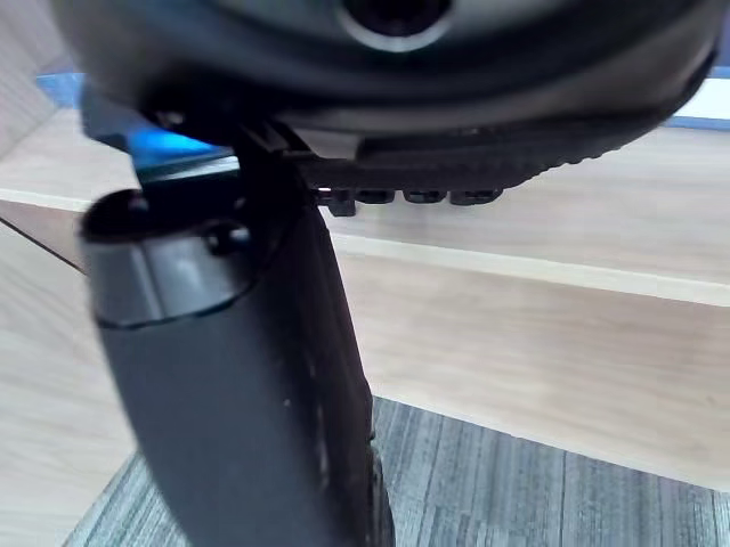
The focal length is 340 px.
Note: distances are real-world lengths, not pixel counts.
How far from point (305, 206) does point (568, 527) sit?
0.588 m

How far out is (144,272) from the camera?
0.045m

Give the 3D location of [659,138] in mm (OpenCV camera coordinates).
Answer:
(130, -64, 156)

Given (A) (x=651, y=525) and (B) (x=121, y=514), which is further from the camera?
(B) (x=121, y=514)

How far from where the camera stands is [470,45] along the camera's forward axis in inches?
1.65

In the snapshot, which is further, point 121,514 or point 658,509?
point 121,514

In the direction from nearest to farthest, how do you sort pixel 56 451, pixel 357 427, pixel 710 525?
1. pixel 357 427
2. pixel 710 525
3. pixel 56 451

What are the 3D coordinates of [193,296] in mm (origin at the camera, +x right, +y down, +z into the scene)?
(-24, 2, 46)

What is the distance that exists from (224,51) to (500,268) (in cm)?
12.5

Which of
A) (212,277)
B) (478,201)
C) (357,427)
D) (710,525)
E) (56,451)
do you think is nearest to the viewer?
(212,277)

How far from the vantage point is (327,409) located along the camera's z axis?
0.059 metres

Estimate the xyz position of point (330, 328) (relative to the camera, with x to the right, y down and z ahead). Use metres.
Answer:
(-0.008, 0.009, 0.062)

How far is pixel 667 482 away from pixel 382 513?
58.0 centimetres

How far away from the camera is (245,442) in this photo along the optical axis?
52mm

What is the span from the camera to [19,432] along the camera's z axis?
45.5 cm

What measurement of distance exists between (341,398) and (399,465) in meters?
0.541

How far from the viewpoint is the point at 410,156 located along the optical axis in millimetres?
62

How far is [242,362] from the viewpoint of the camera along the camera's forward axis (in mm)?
50

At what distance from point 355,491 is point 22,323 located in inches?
22.48

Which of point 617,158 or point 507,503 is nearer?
point 617,158

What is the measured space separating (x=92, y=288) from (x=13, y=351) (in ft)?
1.879

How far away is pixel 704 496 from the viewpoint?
1.430 ft

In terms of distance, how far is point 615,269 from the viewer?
132 mm
